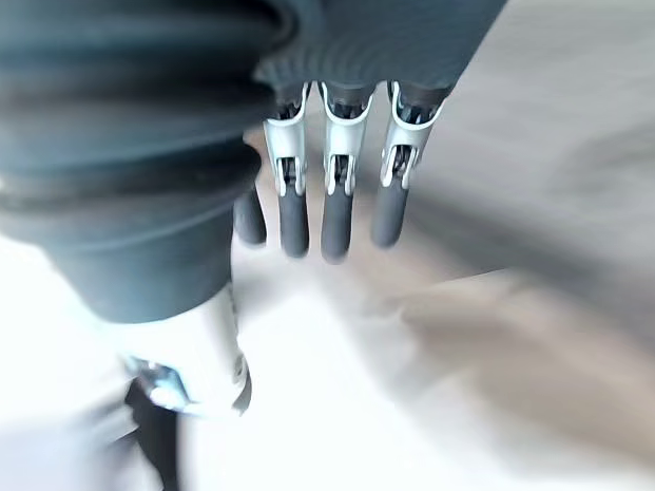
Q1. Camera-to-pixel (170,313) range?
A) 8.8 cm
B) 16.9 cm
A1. A)

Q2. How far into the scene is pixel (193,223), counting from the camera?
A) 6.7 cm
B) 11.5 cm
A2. A)

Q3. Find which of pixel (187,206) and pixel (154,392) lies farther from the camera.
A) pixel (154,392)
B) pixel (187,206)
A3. A)

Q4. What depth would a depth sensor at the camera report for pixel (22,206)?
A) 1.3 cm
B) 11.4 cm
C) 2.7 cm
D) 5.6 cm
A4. D)

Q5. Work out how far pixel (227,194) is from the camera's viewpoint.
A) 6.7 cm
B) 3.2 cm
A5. A)

